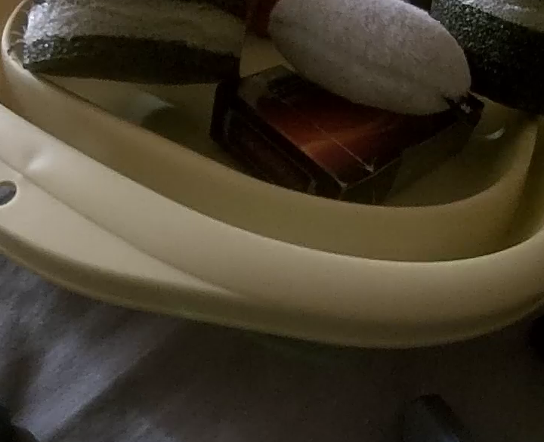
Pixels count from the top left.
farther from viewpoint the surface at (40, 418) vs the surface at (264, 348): surface at (264, 348)
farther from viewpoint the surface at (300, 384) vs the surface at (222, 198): surface at (300, 384)
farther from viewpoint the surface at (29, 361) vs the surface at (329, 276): surface at (29, 361)
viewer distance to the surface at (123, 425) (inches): 4.0
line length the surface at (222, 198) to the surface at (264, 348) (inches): 1.9
